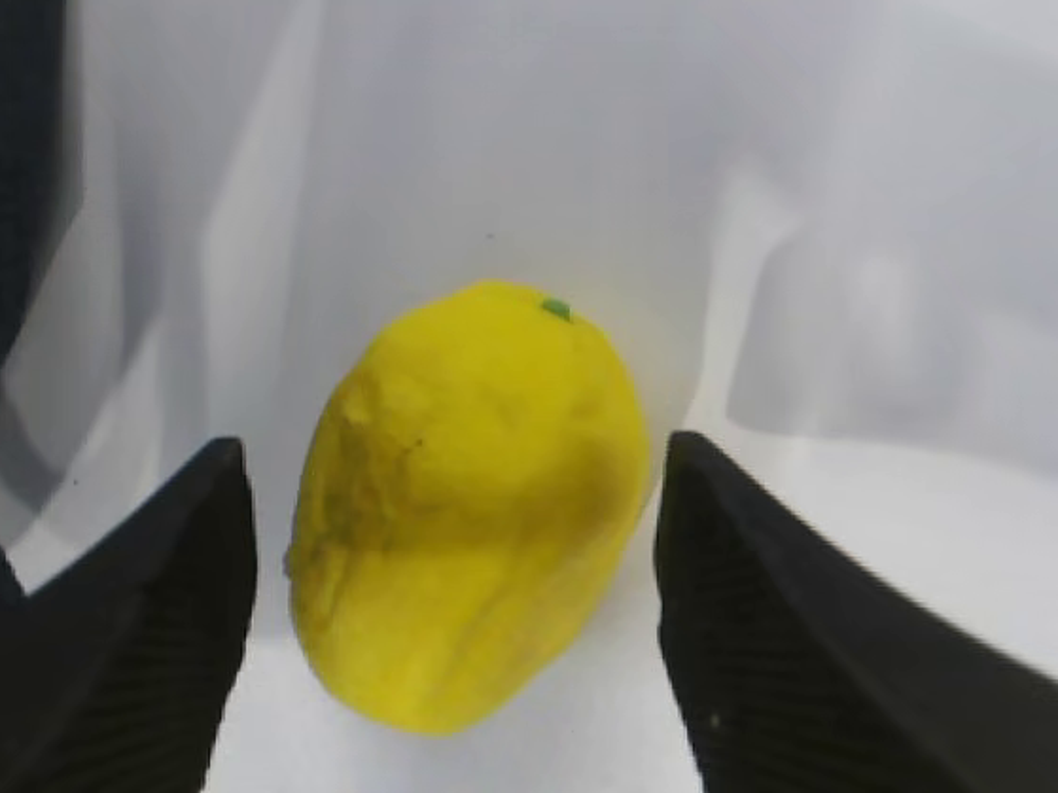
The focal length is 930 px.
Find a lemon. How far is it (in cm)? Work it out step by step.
Position in the image: (468, 498)
Endpoints: (359, 712), (563, 305)
Size in the image = √((563 - 359)² + (712 - 305)²) = 455 px
Real size ≈ 6.4 cm
Distance from the camera = focal length · real size / size in the image = 930 · 6.4 / 455 = 13.1 cm
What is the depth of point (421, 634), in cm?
12.5
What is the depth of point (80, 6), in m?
0.21
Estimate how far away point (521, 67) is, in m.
0.16
